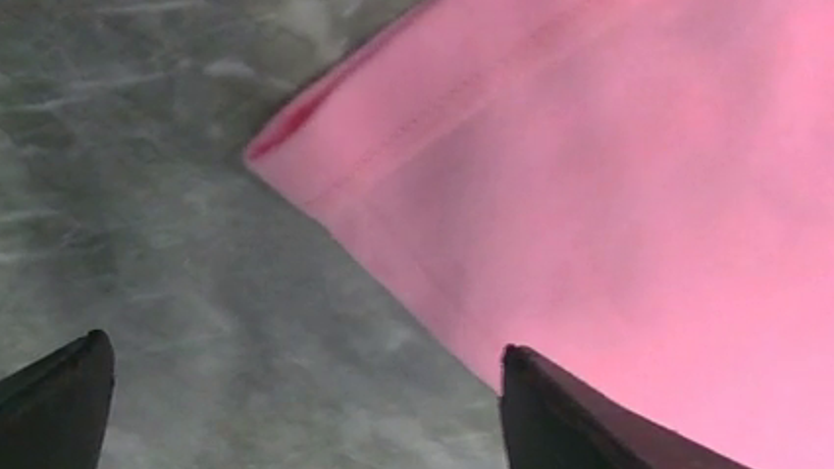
**Question:** Please report the distance between the fingertips and the pink cloth at pixel (654,154).
**Answer:** 8.3 cm

